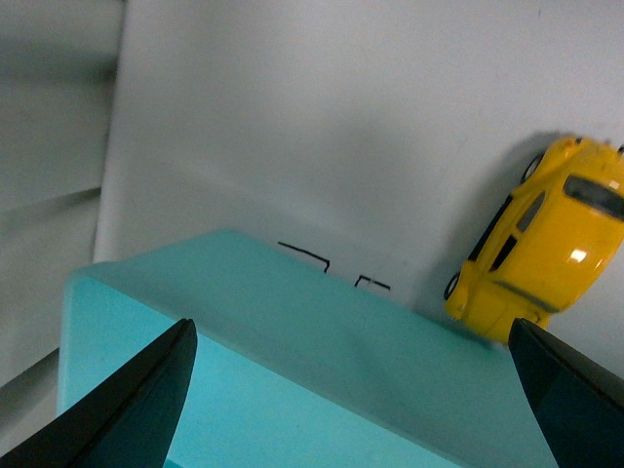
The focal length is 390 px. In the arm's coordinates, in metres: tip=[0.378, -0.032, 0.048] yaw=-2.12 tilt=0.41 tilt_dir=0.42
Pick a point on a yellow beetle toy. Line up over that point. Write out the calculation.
Yellow beetle toy: at (538, 245)
Spot straight below the gripper: (401, 221)
Offset right in the image ≈ 0.057 m
Offset up in the image ≈ 0.007 m, after correcting for the viewing angle (in raw pixels, the point is below the landing spot)
Image right, in the arm's axes = (cos(yaw), sin(yaw)) = (cos(-2.12), sin(-2.12)) = (-0.522, -0.853)
Image up, in the arm's axes = (-sin(yaw), cos(yaw)) = (0.853, -0.522)
Move = offset right × image right + offset up × image up = 0.057 × (-0.522, -0.853) + 0.007 × (0.853, -0.522) = (-0.024, -0.052) m
Goal = tip + move = (0.378, -0.032) + (-0.024, -0.052) = (0.354, -0.084) m
Length of the move = √((-0.024)² + (-0.052)²) = 0.057 m
Lined up to begin with (within 0.02 m)? 0.057 ≥ 0.02, so no
